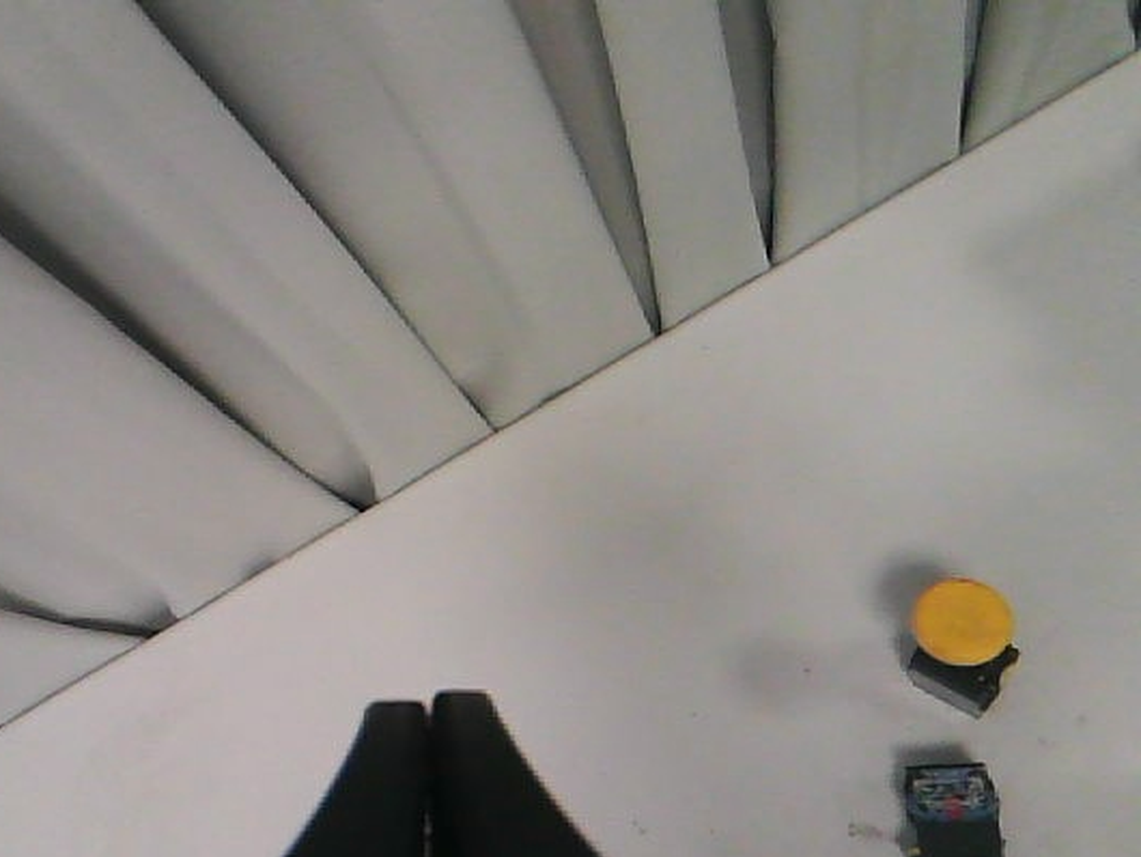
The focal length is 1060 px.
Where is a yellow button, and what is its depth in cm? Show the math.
Pixel: (961, 619)
Edge pixels: (963, 580), (963, 664)
Apparent size = 664 - 580 = 84 px
Actual size ≈ 3.5 cm
Depth = focal length * actual size / apparent size = 1060 * 3.5 / 84 = 44.2 cm
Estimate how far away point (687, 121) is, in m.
0.494
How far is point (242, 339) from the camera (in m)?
0.497
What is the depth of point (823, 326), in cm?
60.2
